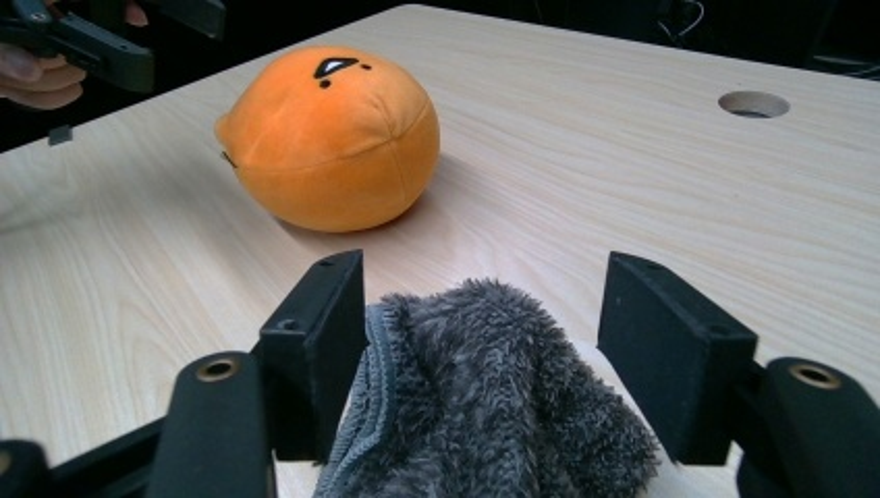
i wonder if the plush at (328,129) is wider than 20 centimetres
No
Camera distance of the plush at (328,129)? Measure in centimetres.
23.4 centimetres.
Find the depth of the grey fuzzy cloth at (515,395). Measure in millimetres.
About 111 millimetres from the camera.
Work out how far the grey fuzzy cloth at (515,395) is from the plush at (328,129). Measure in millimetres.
Roughly 175 millimetres.
